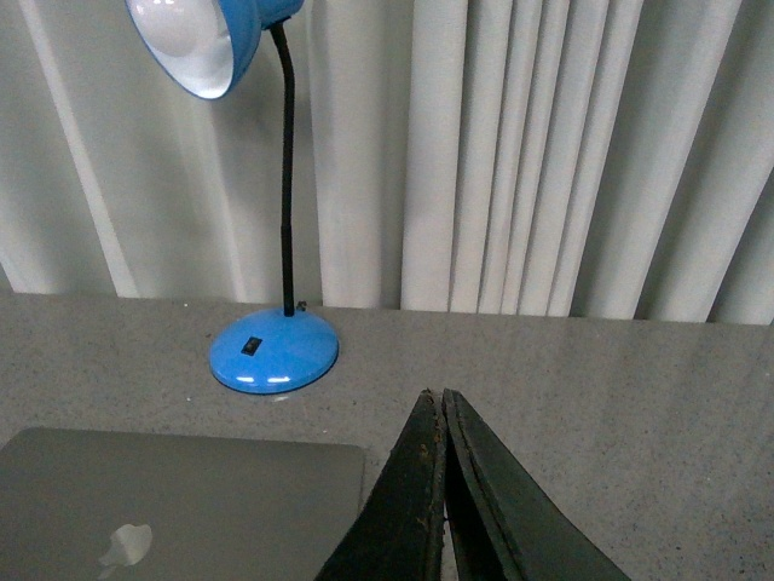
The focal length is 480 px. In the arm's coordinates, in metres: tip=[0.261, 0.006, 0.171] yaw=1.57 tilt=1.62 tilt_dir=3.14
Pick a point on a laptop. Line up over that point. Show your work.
Laptop: at (100, 505)
Going straight down, the gripper lands: below the image
Offset right in the image ≈ -0.230 m
Offset up in the image ≈ 0.170 m
Image right, in the arm's axes = (cos(yaw), sin(yaw)) = (cos(1.57), sin(1.57)) = (0.001, 1.000)
Image up, in the arm's axes = (-sin(yaw), cos(yaw)) = (-1.000, 0.001)
Move = offset right × image right + offset up × image up = -0.230 × (0.001, 1.000) + 0.170 × (-1.000, 0.001) = (-0.170, -0.230) m
Target = tip + move = (0.261, 0.006) + (-0.170, -0.230) = (0.091, -0.224) m
Length of the move = √((-0.170)² + (-0.230)²) = 0.286 m
Lined up to begin with (within 0.02 m)? 0.286 ≥ 0.02, so no
